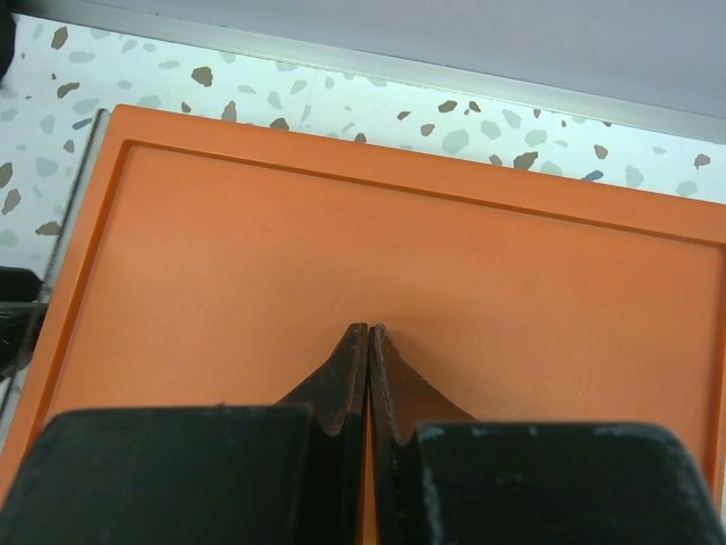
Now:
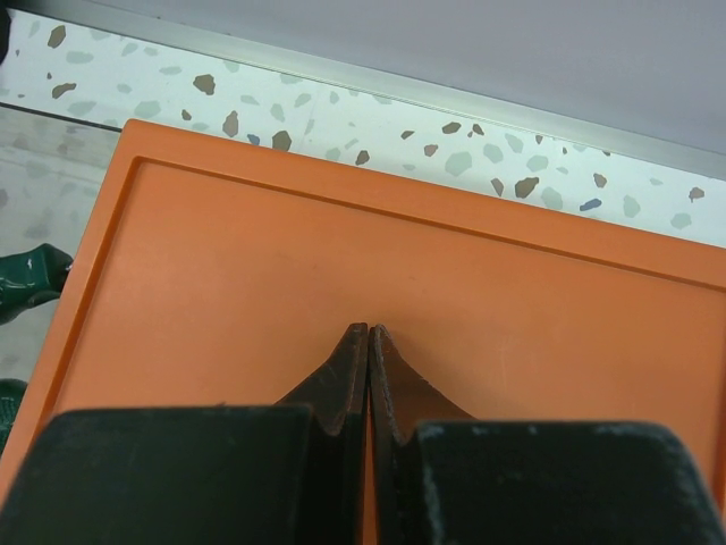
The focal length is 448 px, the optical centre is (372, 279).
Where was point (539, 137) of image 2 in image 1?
[537, 112]
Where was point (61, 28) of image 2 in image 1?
[64, 30]
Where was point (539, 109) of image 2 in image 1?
[536, 83]
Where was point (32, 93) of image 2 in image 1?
[38, 94]
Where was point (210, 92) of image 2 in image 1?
[208, 84]
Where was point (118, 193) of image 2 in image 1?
[111, 176]
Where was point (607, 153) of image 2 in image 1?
[608, 124]
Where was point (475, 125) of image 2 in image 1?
[472, 102]
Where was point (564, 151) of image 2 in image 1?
[563, 124]
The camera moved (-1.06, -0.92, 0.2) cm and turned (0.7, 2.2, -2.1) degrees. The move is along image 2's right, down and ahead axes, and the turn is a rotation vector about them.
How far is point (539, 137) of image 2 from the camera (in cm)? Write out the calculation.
In image 1: (537, 112)
Lens distortion: small
Corrected for the turn = (537, 112) rotated by (-0.7, -2.2, 2.1) degrees = (523, 126)
Shift in x = 523 - 539 = -16 px
Pixels from centre = 523 - 372 = 151 px
Depth = (focal length · move right - pixels from centre · move ahead) / shift = (448 · (-1.06) - 151 · 0.2) / (-16) = (-474.88 - 30.2) / (-16) = -505.08 / (-16) = 31.6 cm
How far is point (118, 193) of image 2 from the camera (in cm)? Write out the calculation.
In image 1: (111, 176)
Lens distortion: small
Corrected for the turn = (111, 176) rotated by (-0.7, -2.2, 2.1) degrees = (92, 169)
Shift in x = 92 - 118 = -26 px
Pixels from centre = 92 - 372 = -280 px
Depth = (focal length · move right - pixels from centre · move ahead) / shift = (448 · (-1.06) - (-280) · 0.2) / (-26) = (-474.88 - (-56)) / (-26) = -418.88 / (-26) = 16.1 cm
